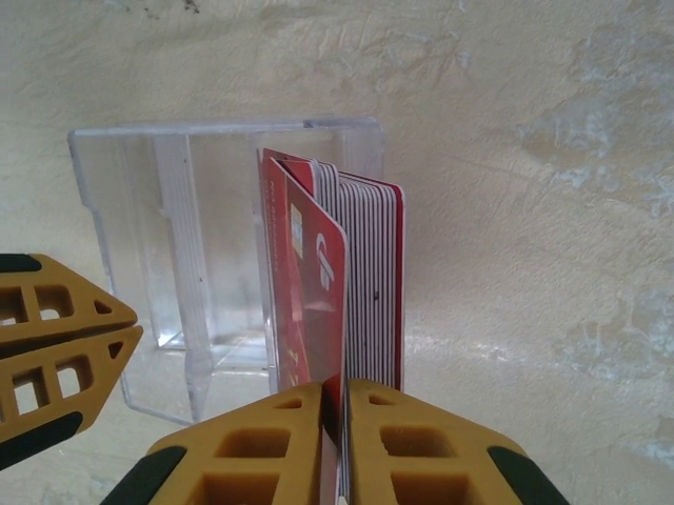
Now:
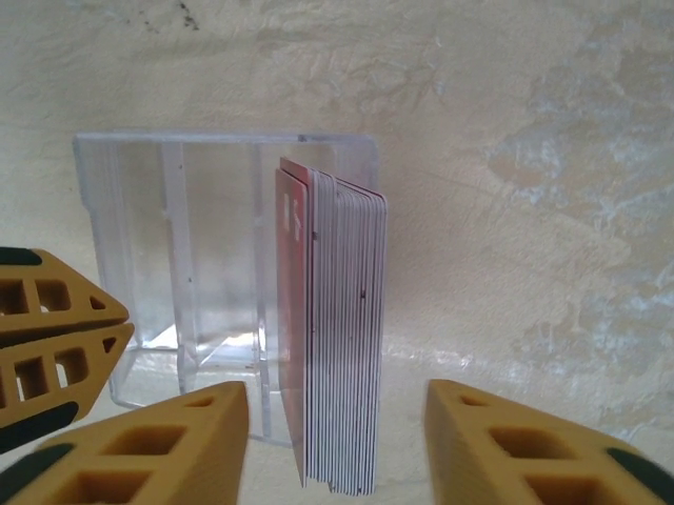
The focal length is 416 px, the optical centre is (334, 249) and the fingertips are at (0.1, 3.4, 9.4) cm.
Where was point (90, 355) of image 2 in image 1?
[94, 362]
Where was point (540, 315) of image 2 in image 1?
[586, 313]
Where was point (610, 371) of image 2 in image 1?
[670, 377]
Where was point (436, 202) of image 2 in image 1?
[463, 189]
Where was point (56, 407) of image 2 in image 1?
[58, 419]
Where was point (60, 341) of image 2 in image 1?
[61, 349]
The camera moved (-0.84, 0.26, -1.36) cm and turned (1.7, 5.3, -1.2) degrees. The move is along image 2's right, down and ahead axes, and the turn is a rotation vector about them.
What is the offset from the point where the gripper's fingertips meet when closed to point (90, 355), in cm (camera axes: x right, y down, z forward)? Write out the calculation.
In image 1: (94, 362)
Lens distortion: small
Without the rotation = (94, 362) rotated by (-1.7, -5.3, 1.2) degrees = (35, 377)
Disparity in x = 35 - 90 = -55 px
Pixels from centre = 35 - 334 = -299 px
Depth = (focal length * move right - pixels from centre * move ahead) / disparity = (416 * (-0.84) - (-299) * (-1.36)) / (-55) = (-349.44 - 406.64) / (-55) = -756.08 / (-55) = 13.7 cm
Right of the camera = (x - centre x) * depth / focal length = (90 - 334) * 13.7 / 416 = -8.0 cm
Down from the camera = (y - centre y) * depth / focal length = (355 - 249) * 13.7 / 416 = 3.5 cm
Offset = (right, down, depth) - fingertips = (-8.0, 3.5, 13.7) - (0.1, 3.4, 9.4) = (-8.1, 0.1, 4.3) cm
Would the fingertips close on that exact spot? no
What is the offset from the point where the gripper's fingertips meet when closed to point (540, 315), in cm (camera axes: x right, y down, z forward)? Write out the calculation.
In image 1: (586, 313)
Lens distortion: small
Without the rotation = (586, 313) rotated by (-1.7, -5.3, 1.2) degrees = (536, 327)
Disparity in y = 327 - 315 = 12 px
Pixels from centre = 327 - 249 = 78 px
Depth = (focal length * move down - pixels from centre * move ahead) / disparity = (416 * 0.26 - 78 * (-1.36)) / 12 = (108.16 - (-106.08)) / 12 = 214.24 / 12 = 17.9 cm
Right of the camera = (x - centre x) * depth / focal length = (540 - 334) * 17.9 / 416 = 8.9 cm
Down from the camera = (y - centre y) * depth / focal length = (315 - 249) * 17.9 / 416 = 2.8 cm
Offset = (right, down, depth) - fingertips = (8.9, 2.8, 17.9) - (0.1, 3.4, 9.4) = (8.8, -0.6, 8.5) cm
Would the fingertips close on that exact spot? no
